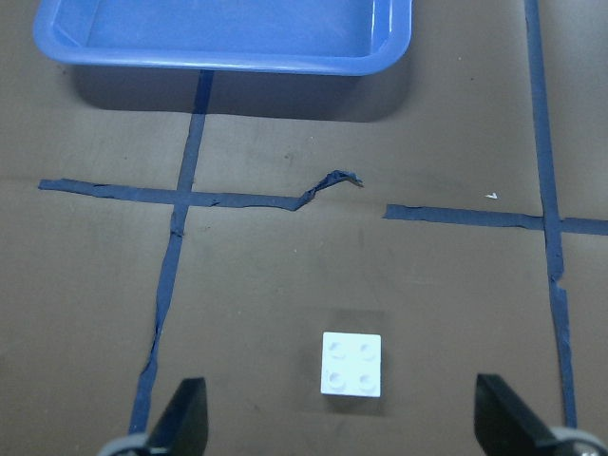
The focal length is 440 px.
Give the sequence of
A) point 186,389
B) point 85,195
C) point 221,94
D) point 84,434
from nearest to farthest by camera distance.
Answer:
point 186,389, point 84,434, point 85,195, point 221,94

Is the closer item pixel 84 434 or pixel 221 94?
pixel 84 434

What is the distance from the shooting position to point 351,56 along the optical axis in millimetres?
327

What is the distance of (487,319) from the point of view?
0.859 feet

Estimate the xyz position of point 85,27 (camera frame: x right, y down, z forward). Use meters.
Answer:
(-0.172, -0.156, 0.342)

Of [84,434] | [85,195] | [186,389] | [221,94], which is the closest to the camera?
[186,389]

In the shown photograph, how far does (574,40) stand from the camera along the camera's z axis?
0.322 meters

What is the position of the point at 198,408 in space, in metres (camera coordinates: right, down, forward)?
(-0.033, 0.055, 0.134)

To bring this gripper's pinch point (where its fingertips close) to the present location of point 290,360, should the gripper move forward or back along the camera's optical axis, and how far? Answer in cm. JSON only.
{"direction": "forward", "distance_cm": 10.0}

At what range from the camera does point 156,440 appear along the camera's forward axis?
11.0cm

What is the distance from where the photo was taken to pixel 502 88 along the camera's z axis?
31.2 centimetres

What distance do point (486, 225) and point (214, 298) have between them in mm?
177

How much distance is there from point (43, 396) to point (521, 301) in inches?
11.38

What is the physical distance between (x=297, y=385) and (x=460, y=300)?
10.9 cm

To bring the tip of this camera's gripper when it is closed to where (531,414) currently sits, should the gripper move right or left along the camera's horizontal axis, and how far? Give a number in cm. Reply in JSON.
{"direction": "right", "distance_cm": 4.9}

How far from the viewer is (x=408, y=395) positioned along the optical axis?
25.0 cm

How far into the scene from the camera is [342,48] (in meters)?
0.329

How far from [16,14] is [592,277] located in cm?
46.7

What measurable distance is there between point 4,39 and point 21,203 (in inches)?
5.90

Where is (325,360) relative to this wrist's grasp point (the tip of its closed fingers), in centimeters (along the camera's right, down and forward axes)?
(-0.1, 1.4, 7.9)

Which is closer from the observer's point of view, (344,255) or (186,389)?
(186,389)

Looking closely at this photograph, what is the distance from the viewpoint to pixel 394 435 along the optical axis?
244mm

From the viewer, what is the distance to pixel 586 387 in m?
0.247

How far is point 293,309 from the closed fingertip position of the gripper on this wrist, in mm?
111

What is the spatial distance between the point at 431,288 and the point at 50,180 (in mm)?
265

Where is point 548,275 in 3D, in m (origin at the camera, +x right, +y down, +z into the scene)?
(0.148, 0.029, 0.269)

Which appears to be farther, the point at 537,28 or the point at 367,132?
the point at 537,28
